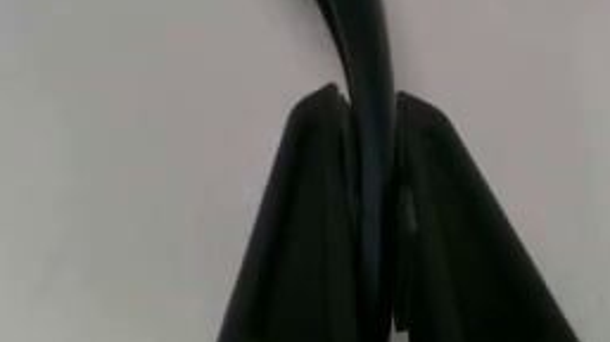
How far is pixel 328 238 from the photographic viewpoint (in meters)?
0.092

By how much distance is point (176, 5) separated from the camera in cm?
13.1

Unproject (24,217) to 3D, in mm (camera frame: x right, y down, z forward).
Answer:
(-46, 7, 127)

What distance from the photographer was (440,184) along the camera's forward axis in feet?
0.325

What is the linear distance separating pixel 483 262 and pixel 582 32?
0.064 m

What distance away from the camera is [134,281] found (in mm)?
127

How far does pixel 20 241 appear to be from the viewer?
0.415 feet

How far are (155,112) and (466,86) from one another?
53mm

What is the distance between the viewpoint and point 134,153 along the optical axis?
12.9cm

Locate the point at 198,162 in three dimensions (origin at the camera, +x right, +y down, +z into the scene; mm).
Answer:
(-18, -1, 129)

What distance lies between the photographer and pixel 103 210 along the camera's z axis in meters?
0.128

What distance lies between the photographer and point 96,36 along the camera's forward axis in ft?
0.425

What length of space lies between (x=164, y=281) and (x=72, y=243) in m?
0.016

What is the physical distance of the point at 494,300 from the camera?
0.281 ft

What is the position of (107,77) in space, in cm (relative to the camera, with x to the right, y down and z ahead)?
(-3.3, -1.6, 12.9)

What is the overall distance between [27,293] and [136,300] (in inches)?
0.69

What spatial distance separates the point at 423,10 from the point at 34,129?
0.069 metres

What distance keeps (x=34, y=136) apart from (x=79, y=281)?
0.082 feet
